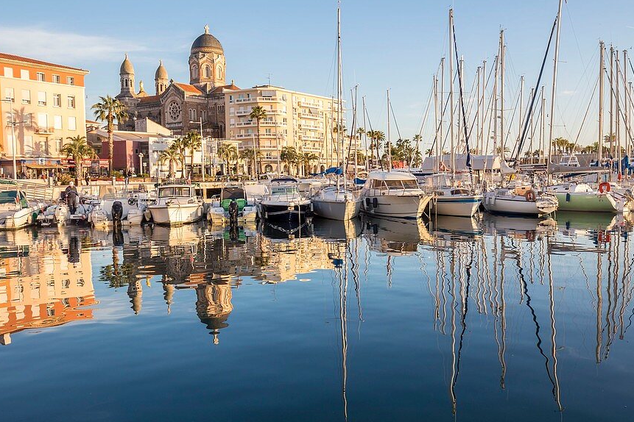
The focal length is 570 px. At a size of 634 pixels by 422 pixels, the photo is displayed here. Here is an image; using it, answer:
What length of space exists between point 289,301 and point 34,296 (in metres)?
7.03

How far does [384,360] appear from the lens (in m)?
10.0

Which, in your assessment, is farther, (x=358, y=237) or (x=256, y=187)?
(x=256, y=187)

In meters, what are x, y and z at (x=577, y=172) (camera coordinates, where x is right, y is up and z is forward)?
(19.48, 2.88, 42.11)

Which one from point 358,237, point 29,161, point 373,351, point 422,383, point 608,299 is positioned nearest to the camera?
point 422,383

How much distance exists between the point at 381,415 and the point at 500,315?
5.97 meters

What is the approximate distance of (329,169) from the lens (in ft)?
190

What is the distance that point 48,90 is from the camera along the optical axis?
6677 centimetres

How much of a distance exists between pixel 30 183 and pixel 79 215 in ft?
38.6

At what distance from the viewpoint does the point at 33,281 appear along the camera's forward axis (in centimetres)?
1822

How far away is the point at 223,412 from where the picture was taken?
8.09m

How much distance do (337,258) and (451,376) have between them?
1350cm

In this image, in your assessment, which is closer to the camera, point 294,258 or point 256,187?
point 294,258

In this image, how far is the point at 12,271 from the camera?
2042 cm

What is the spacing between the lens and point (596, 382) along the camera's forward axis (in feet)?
28.6

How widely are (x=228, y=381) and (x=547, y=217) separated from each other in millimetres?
33324

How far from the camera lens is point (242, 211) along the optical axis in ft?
130

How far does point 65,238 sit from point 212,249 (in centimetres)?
1052

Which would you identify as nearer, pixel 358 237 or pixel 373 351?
pixel 373 351

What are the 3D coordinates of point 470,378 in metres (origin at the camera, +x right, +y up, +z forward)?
(2.45, -2.67, 9.10)

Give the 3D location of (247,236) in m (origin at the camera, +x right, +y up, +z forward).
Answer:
(-3.85, -1.40, 31.88)

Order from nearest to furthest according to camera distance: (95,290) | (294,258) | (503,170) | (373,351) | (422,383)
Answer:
1. (422,383)
2. (373,351)
3. (95,290)
4. (294,258)
5. (503,170)

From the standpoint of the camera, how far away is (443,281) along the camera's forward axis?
1695 cm
